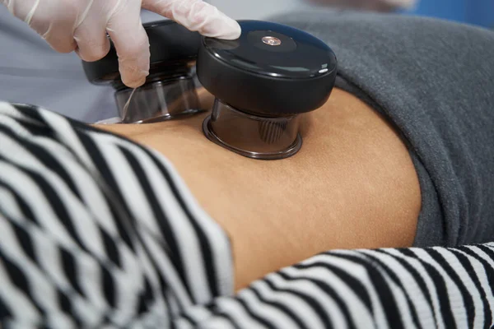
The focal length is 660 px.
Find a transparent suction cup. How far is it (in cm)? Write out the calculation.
Position in the image: (253, 132)
Opposite edges: (203, 122), (301, 143)
Span in the image = √((301 - 203)² + (143 - 122)²) = 100 px
Actual span ≈ 5.9 cm
Depth = focal length · actual span / span in the image = 660 · 5.9 / 100 = 38.9 cm
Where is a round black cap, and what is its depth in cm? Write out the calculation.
Position in the image: (267, 70)
Opposite edges: (197, 63), (335, 75)
Span in the image = √((335 - 197)² + (75 - 63)²) = 139 px
Actual span ≈ 7.7 cm
Depth = focal length · actual span / span in the image = 660 · 7.7 / 139 = 36.6 cm
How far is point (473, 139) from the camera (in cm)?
45.3
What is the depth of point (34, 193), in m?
0.292
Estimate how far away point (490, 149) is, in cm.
46.5
